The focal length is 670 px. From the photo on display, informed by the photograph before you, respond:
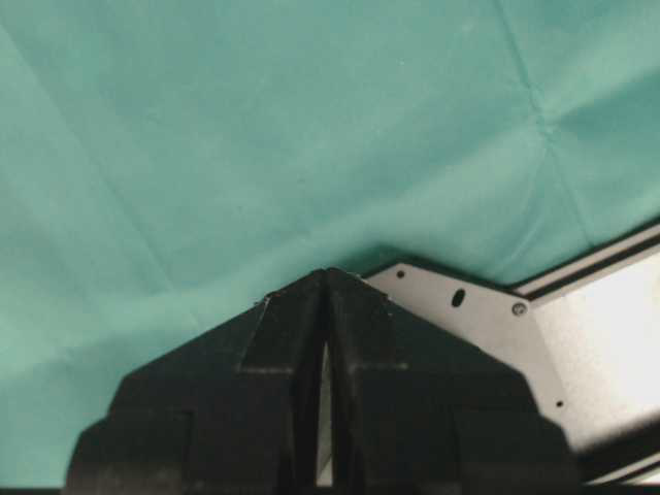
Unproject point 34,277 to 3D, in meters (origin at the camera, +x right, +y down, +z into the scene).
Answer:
(-0.161, 0.011, 0.370)

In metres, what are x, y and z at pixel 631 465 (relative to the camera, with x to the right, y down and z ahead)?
(0.203, 0.138, 0.443)

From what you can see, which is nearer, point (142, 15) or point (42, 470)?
point (142, 15)

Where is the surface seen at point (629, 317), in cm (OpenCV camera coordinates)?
(18.3, 3.6, 40.4)

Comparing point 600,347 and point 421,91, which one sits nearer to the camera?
point 421,91

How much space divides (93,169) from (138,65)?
0.196 ft

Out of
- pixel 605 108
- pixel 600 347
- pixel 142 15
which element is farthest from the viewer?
pixel 600 347

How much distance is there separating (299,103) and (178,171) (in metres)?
0.073

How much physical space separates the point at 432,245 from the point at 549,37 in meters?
0.123

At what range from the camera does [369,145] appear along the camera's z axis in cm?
35.2

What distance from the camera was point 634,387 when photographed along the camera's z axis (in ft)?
1.394

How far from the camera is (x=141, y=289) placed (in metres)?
0.377

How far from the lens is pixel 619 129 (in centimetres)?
35.7

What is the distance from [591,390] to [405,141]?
20.5 cm

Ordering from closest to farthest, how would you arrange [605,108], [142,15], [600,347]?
[142,15]
[605,108]
[600,347]

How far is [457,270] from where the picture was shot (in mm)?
384

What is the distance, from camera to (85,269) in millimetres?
370

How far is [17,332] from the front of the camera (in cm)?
38.3

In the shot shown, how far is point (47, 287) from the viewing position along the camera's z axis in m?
0.373

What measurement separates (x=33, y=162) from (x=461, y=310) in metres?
0.244

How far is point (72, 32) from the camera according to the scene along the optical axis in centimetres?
32.2

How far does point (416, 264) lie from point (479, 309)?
1.83 inches

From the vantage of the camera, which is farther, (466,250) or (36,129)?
(466,250)
